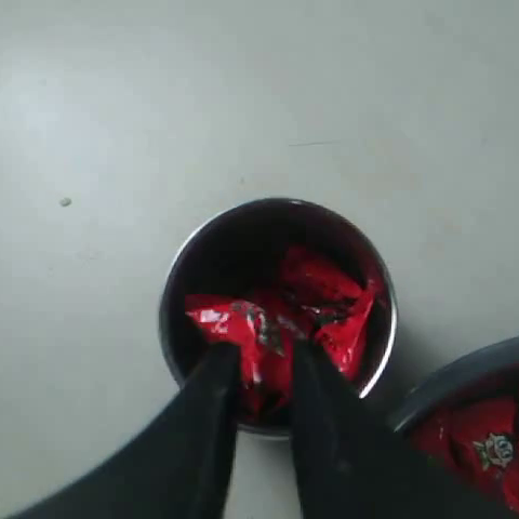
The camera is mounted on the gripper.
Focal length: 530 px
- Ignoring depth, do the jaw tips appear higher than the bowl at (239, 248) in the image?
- No.
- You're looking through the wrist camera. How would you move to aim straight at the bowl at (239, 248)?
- Left 0.9 centimeters and up 0.8 centimeters.
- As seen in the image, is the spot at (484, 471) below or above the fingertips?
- Below.
